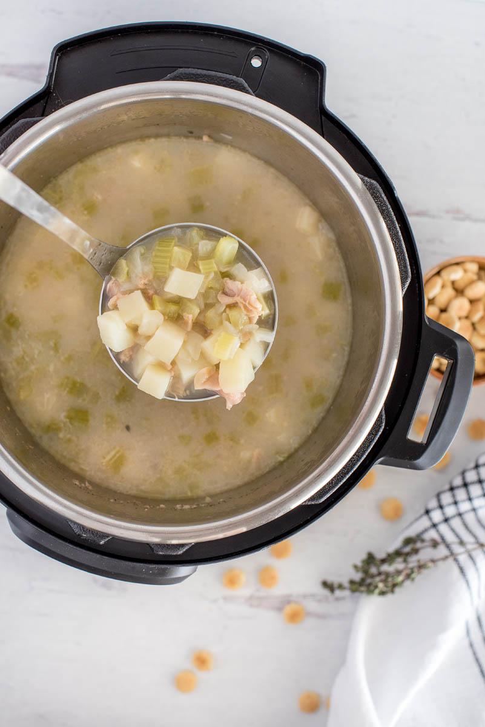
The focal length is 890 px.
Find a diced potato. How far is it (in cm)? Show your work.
Position in the image: (165, 342)
Edge pixels: (157, 357), (175, 325)
Span in the image = √((175 - 157)² + (357 - 325)²) = 37 px
Physical span ≈ 1.9 cm
Distance from the camera = focal length × physical span / span in the image = 890 × 1.9 / 37 = 45.7 cm
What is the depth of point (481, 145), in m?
0.530
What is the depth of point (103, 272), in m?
0.486
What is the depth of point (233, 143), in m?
0.498
